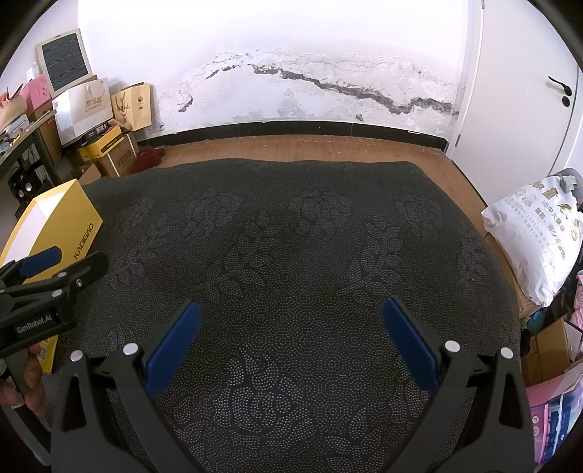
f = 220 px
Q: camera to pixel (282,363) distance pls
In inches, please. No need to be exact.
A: 7in
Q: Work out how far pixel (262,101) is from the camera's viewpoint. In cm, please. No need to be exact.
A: 129cm
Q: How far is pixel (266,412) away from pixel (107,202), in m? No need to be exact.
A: 0.49m
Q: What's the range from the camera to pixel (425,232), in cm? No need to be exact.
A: 29cm
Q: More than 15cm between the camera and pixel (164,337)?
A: no
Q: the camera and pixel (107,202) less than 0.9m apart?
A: yes
